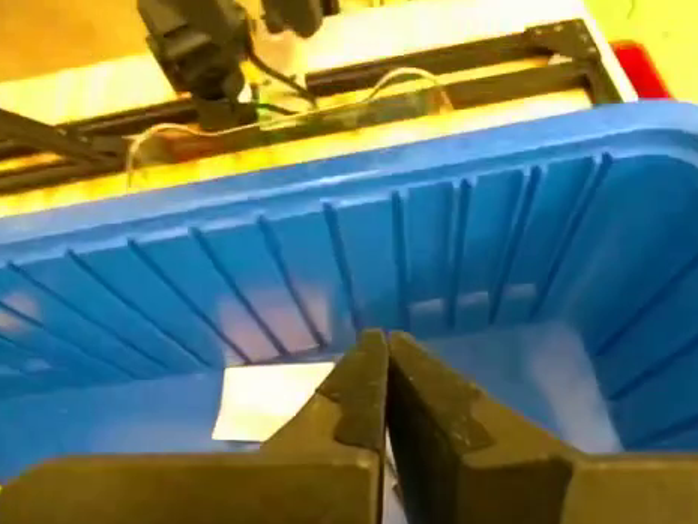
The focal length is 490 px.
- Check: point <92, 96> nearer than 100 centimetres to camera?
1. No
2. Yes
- 2
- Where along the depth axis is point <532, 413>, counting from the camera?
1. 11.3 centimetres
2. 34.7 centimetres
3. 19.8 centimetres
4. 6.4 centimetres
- 2
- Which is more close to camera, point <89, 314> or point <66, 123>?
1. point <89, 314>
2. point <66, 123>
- 1
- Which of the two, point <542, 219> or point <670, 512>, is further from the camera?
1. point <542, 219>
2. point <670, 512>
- 1
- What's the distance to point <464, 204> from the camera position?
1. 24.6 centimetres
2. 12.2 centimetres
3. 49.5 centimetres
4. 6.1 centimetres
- 1
